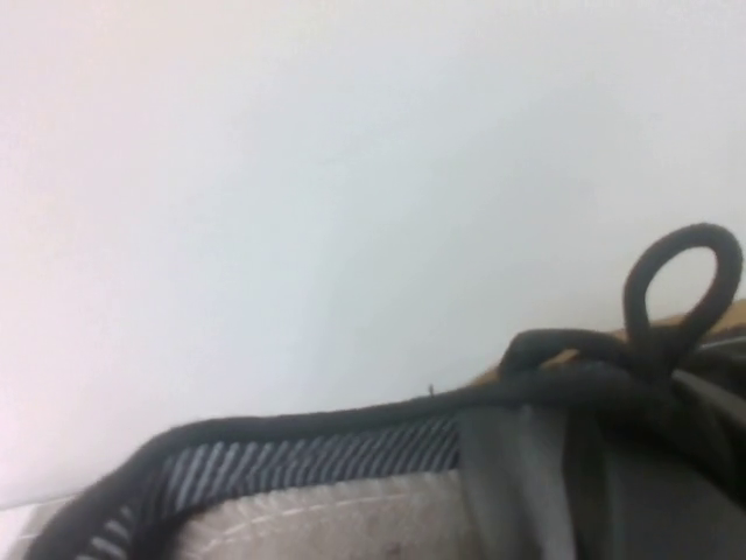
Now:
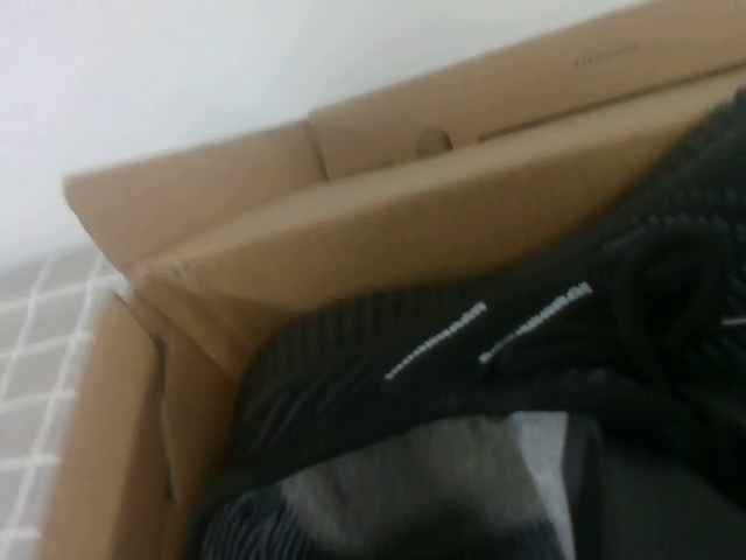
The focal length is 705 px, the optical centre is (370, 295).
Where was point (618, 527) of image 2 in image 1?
on the gripper
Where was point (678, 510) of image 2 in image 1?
on the gripper
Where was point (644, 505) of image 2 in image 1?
on the gripper
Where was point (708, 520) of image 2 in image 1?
on the gripper
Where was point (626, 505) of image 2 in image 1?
on the gripper
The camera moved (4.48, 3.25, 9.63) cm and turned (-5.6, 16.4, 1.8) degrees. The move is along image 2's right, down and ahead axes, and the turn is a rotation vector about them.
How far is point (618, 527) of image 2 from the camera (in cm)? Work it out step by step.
Same point in image 1: it moves with the camera, so can't triangulate
Depth ≈ 7.1 cm
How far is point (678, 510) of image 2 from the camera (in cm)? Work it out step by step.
Same point in image 1: it moves with the camera, so can't triangulate
Depth ≈ 7.5 cm
